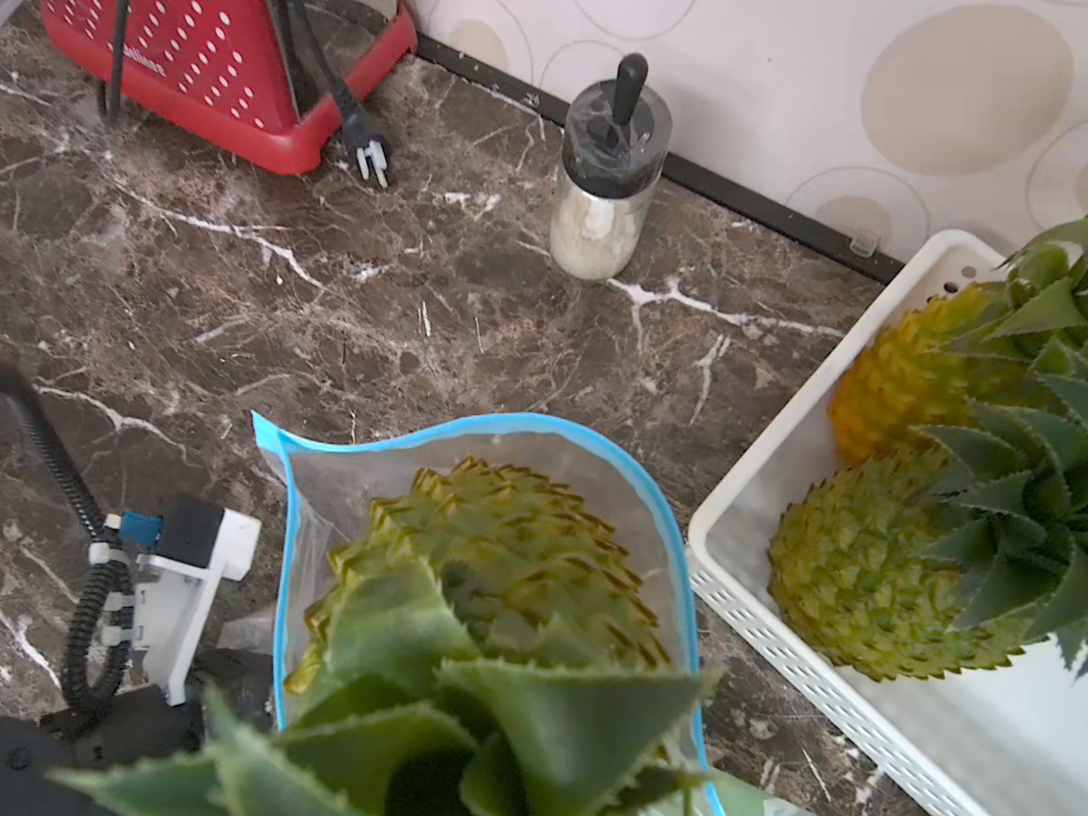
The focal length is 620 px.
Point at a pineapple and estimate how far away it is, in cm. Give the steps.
Position in the image: (1011, 536)
Opposite edges: (1046, 345), (1074, 664)
Apparent size = √((1074 - 1046)² + (664 - 345)²) = 320 px
True size ≈ 12.5 cm
Distance = focal length × true size / apparent size = 620 × 12.5 / 320 = 24.2 cm
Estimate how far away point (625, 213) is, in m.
0.399
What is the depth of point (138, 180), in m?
0.510
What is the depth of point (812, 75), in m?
0.417
